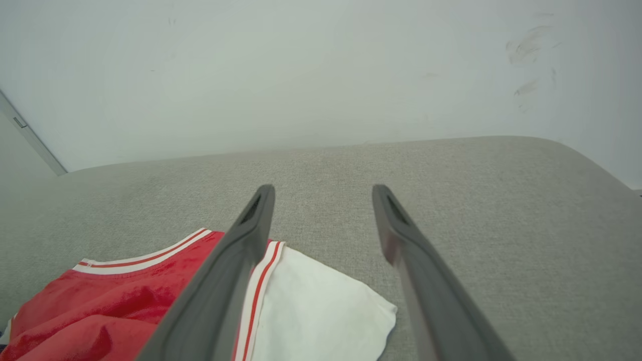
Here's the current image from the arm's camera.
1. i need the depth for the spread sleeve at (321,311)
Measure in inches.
Its depth is about 8.0 inches.
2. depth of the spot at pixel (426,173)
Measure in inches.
Depth: 13.5 inches.
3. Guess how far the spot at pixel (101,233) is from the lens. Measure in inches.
It's about 12.9 inches away.
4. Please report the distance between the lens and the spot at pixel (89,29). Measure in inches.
Estimated at 21.4 inches.
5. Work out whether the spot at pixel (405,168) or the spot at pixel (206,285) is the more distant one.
That would be the spot at pixel (405,168).
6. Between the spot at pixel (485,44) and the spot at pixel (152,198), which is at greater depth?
The spot at pixel (485,44) is more distant.
